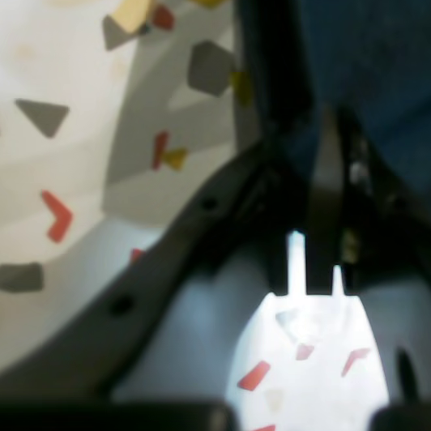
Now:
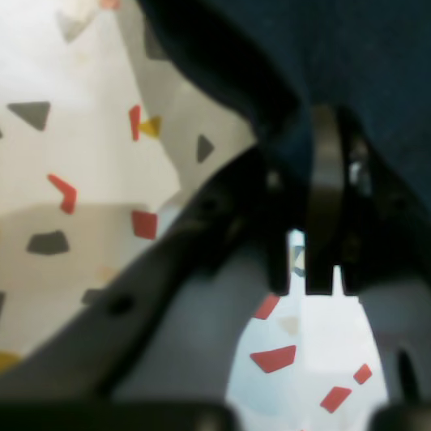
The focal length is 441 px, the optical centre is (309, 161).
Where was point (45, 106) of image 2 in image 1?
[62, 111]
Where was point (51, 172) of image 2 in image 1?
[47, 188]
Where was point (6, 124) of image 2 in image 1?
[8, 122]
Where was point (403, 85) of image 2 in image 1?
[409, 163]
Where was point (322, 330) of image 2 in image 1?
[302, 405]
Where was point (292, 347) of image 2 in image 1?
[269, 425]
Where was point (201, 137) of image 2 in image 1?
hidden
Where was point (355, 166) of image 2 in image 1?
on the gripper
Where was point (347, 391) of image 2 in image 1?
out of view
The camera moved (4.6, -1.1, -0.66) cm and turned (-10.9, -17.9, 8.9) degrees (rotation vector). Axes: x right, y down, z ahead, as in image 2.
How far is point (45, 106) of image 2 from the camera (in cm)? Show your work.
Same point in image 1: (62, 111)
Lens distortion: small
With the camera's turn undone = (62, 111) rotated by (10.9, 17.9, -8.9) degrees = (205, 60)
Shift in x = 205 - 45 = 160 px
Pixels from centre = 205 - 309 = -104 px
Depth = (focal length · move right - pixels from centre · move ahead) / shift = (441 · 4.6 - (-104) · (-0.66)) / 160 = (2028.6 - 68.64) / 160 = 1959.96 / 160 = 12.2 cm
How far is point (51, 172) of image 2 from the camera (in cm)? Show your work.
Same point in image 1: (47, 188)
Lens distortion: small
With the camera's turn undone = (47, 188) rotated by (10.9, 17.9, -8.9) degrees = (209, 131)
Shift in x = 209 - 51 = 158 px
Pixels from centre = 209 - 309 = -100 px
Depth = (focal length · move right - pixels from centre · move ahead) / shift = (441 · 4.6 - (-100) · (-0.66)) / 158 = (2028.6 - 66) / 158 = 1962.6 / 158 = 12.4 cm
